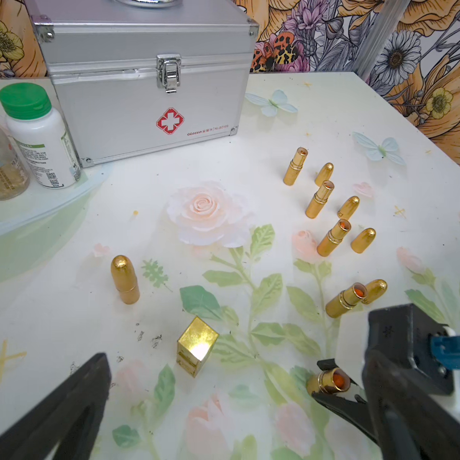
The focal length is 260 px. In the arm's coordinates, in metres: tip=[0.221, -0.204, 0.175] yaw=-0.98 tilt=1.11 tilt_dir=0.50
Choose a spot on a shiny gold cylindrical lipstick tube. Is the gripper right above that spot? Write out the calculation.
Shiny gold cylindrical lipstick tube: at (353, 294)
Where the gripper would land: (204, 402)
Error right in the picture ~ 0.141 m
Error up in the picture ~ 0.086 m
Picture right, in the arm's axes = (cos(yaw), sin(yaw)) = (cos(-0.98), sin(-0.98)) = (0.557, -0.830)
Picture up, in the arm's axes = (-sin(yaw), cos(yaw)) = (0.830, 0.557)
Move = error right * picture right + error up * picture up = 0.141 * (0.557, -0.830) + 0.086 * (0.830, 0.557) = (0.150, -0.069) m
Target = tip + move = (0.221, -0.204) + (0.150, -0.069) = (0.371, -0.273) m
Distance to move = sqrt(0.150**2 + (-0.069)**2) = 0.165 m
Lined up (within 0.02 m)? 0.165 >= 0.02, so no
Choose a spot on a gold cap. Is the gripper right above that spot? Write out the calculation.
Gold cap: at (361, 242)
Where the gripper would land: (204, 402)
Error right in the picture ~ 0.200 m
Error up in the picture ~ 0.176 m
Picture right, in the arm's axes = (cos(yaw), sin(yaw)) = (cos(-0.98), sin(-0.98)) = (0.557, -0.830)
Picture up, in the arm's axes = (-sin(yaw), cos(yaw)) = (0.830, 0.557)
Move = error right * picture right + error up * picture up = 0.200 * (0.557, -0.830) + 0.176 * (0.830, 0.557) = (0.257, -0.068) m
Target = tip + move = (0.221, -0.204) + (0.257, -0.068) = (0.478, -0.272) m
Distance to move = sqrt(0.257**2 + (-0.068)**2) = 0.266 m
Lined up (within 0.02 m)? 0.266 >= 0.02, so no
